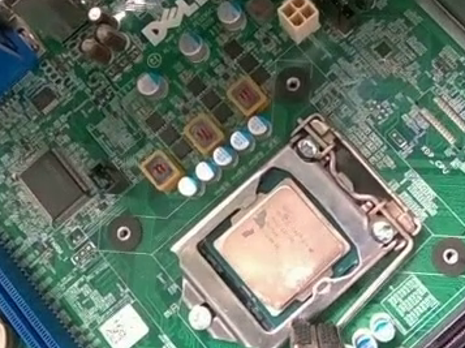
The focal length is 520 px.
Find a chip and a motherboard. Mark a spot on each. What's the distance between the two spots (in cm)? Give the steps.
Chip: at (51, 181), depth ≈ 17.2 cm
Motherboard: at (257, 145), depth ≈ 16.8 cm
Offset in the image plane ≈ 7.0 cm
Depth offset = 17.2 - 16.8 = 0.4 cm
Straight-line distance = √(offset in the image plane² + depth offset²) = √(7.0² + 0.4²) = 7.0 cm
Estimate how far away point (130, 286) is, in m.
0.17
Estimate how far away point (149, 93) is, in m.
0.17
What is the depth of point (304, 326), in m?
0.15
